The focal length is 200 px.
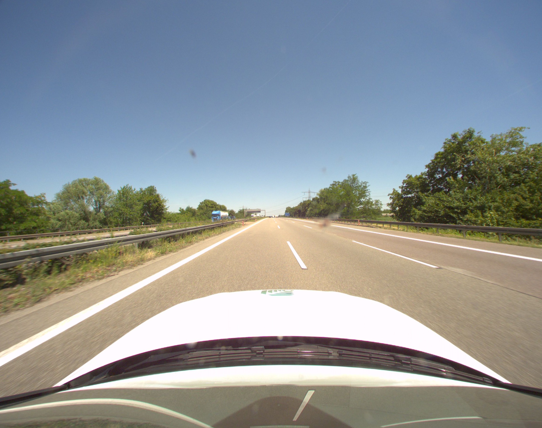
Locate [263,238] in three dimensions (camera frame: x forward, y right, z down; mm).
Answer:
(13195, -698, 1649)

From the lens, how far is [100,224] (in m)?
40.5

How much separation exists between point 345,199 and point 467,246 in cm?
4680

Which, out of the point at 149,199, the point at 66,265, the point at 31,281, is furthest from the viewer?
the point at 149,199

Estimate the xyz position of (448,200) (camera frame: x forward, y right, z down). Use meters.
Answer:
(19.61, 16.81, -1.14)

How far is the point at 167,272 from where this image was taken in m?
5.61

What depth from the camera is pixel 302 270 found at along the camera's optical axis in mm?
5513

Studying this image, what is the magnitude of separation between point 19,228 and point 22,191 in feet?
25.3

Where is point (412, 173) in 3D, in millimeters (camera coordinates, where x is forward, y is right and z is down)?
(31103, 21094, -5904)

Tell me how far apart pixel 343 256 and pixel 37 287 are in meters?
7.88

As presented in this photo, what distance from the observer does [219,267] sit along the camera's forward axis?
5.90m

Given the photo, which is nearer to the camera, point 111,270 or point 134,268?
point 111,270

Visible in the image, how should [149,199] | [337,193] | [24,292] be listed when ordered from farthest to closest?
[337,193]
[149,199]
[24,292]

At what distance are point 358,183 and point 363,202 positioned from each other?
572cm

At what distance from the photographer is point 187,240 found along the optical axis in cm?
1151

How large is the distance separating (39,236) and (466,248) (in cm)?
3420

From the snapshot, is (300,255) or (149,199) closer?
(300,255)

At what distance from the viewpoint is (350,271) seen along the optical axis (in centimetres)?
535

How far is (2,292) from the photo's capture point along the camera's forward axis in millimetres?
4086

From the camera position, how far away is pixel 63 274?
5281 mm

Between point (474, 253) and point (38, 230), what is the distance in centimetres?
3579

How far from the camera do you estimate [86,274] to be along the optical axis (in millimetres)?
5051

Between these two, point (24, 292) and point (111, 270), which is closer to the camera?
point (24, 292)
